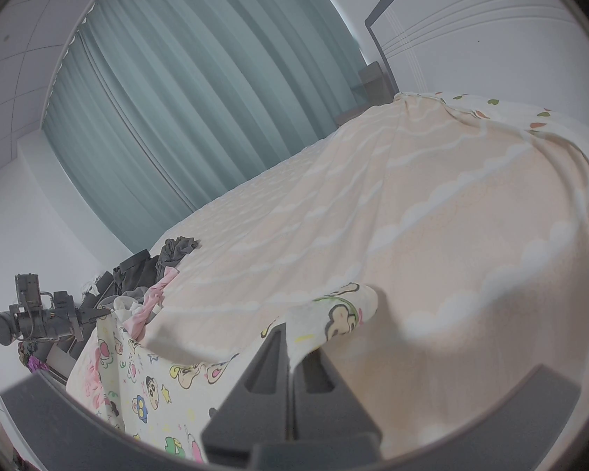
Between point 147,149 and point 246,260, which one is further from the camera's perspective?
point 147,149

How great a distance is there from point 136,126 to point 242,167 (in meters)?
1.023

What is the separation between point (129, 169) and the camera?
1252 millimetres

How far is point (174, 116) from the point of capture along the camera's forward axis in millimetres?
1005

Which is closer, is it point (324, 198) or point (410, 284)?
point (410, 284)

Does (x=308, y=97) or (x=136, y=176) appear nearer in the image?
(x=308, y=97)

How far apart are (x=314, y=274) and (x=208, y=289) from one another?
25.6 cm

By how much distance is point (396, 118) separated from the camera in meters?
0.279

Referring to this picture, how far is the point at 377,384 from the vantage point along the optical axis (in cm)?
9.8

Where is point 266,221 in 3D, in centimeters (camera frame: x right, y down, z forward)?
(-6.5, -3.1, 41.2)

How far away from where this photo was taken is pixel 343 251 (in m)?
0.205

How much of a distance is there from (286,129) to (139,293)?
1.199 m

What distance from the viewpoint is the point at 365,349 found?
0.119 m

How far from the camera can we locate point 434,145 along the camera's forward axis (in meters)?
0.158

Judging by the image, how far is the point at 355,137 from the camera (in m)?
0.343

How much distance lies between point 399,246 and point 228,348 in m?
0.242

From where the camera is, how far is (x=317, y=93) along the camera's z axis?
0.983m

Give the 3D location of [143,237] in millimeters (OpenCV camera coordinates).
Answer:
(-1850, 39, 1796)

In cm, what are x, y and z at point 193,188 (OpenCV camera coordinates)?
(-86.0, -39.8, 138.6)

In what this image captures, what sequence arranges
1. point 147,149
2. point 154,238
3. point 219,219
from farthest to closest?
point 154,238, point 147,149, point 219,219

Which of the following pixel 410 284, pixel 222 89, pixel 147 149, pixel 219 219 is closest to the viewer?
pixel 410 284

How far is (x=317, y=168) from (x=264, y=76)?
3.186 ft

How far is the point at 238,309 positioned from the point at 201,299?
5.11 inches
